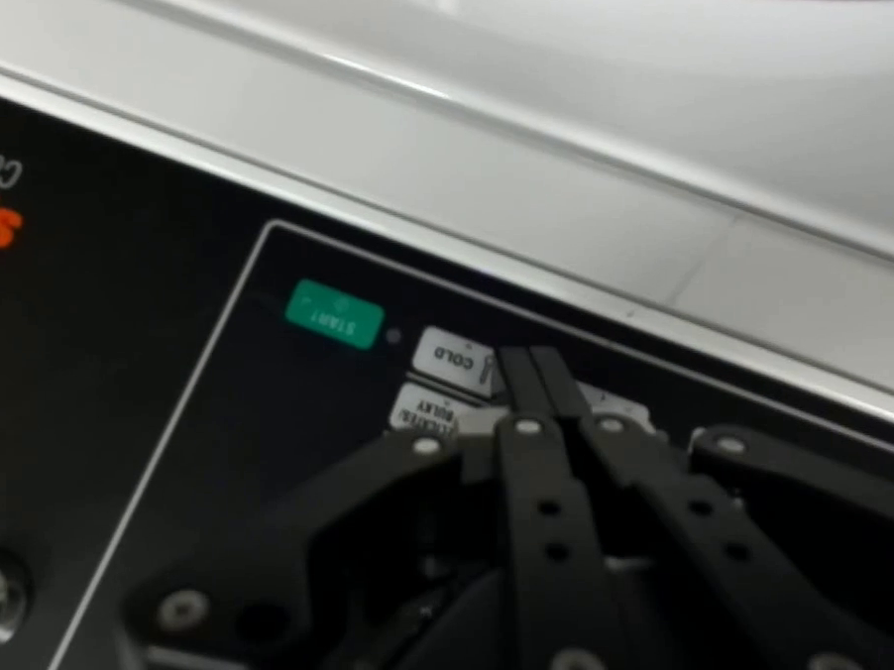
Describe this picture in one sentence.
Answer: A black gripper reaches over a dark control panel with a green button and pale labelled buttons, next to a glossy white surface.
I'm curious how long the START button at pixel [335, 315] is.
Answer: approximately 0.025 metres
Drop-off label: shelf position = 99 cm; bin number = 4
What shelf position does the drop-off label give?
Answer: 99 cm
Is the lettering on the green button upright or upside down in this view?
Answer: The lettering is upside down.
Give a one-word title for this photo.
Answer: Controls
